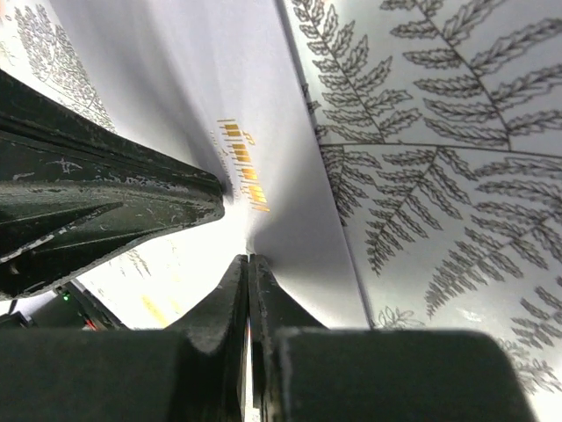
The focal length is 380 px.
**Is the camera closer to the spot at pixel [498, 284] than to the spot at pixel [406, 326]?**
Yep.

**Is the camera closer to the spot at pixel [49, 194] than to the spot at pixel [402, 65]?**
Nope.

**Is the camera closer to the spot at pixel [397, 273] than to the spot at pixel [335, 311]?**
Yep.

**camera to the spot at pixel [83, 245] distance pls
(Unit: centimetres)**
12.9 cm, roughly.

